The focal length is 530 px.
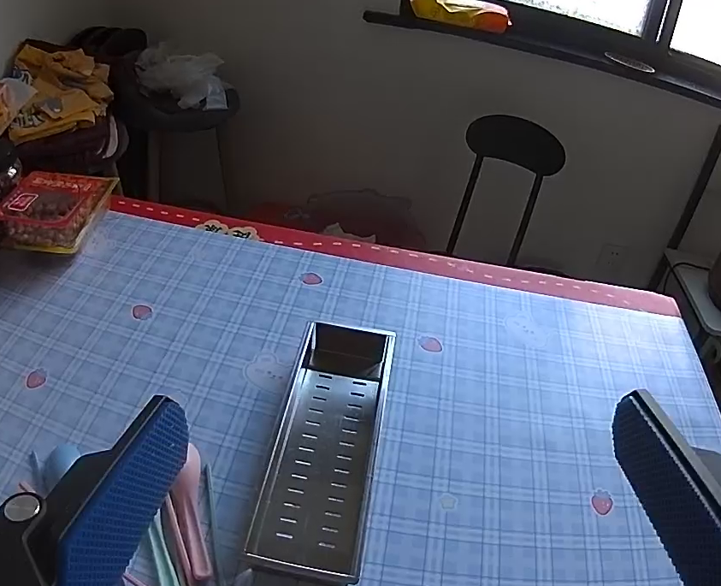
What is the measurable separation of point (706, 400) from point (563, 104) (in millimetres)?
947

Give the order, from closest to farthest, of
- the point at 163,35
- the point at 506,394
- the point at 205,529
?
the point at 205,529 → the point at 506,394 → the point at 163,35

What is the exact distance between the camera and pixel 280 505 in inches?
17.58

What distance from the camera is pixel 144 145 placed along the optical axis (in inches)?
46.61

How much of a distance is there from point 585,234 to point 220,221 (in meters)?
1.159

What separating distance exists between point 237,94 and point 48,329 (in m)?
0.904

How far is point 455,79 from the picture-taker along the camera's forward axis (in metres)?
1.266

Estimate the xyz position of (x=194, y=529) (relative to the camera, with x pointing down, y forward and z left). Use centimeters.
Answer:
(20.7, 40.9, 14.5)

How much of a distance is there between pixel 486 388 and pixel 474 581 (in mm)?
232

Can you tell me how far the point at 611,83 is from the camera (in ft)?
3.936

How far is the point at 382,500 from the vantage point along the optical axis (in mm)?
461

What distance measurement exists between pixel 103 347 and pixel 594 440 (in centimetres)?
56.3

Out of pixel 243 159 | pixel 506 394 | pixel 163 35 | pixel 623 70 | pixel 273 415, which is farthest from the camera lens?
pixel 243 159

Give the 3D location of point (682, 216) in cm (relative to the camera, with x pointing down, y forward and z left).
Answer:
(-21.9, 139.7, -99.6)

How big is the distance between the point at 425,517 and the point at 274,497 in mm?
138

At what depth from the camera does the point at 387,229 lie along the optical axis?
4.795ft

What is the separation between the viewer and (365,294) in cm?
68.1

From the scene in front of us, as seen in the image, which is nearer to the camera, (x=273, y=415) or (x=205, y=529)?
(x=205, y=529)

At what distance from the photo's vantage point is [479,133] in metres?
1.194

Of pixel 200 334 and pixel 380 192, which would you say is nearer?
pixel 200 334

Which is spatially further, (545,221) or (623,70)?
(545,221)

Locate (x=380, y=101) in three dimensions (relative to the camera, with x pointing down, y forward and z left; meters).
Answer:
(-0.507, 1.330, -0.049)

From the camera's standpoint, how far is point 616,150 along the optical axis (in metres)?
1.312
